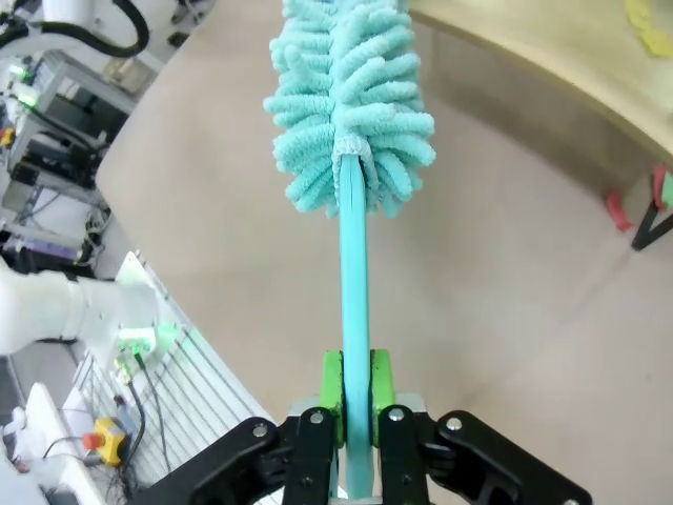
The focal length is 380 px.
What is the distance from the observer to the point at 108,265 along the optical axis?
1900 mm

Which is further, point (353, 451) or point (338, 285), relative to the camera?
point (338, 285)

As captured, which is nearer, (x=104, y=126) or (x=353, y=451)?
(x=353, y=451)

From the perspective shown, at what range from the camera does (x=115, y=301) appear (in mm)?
609

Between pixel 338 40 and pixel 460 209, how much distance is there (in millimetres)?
279

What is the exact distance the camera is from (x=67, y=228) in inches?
72.80

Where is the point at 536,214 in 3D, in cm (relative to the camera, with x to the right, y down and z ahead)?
(20.5, -4.8, 34.6)

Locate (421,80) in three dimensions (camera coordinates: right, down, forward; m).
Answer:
(0.105, -0.220, 0.419)

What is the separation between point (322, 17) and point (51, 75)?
77.57 inches

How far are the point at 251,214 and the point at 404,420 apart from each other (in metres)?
0.411

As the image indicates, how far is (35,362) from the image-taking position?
6.962 feet

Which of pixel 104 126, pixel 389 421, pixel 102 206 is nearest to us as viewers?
pixel 389 421

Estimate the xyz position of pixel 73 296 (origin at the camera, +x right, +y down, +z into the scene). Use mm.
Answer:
(-433, 57, 522)

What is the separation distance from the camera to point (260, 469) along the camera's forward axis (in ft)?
0.303

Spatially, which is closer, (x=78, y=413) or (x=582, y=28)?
(x=582, y=28)

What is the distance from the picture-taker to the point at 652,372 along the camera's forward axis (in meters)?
0.270

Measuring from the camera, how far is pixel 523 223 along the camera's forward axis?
35.0 cm

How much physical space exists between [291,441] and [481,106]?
408mm

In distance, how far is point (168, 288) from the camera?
511 millimetres

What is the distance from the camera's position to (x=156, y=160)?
576mm

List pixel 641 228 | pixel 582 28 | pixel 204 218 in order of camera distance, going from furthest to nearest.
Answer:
pixel 204 218 → pixel 641 228 → pixel 582 28

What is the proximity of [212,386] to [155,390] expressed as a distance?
15.5 cm

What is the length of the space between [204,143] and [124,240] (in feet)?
5.446
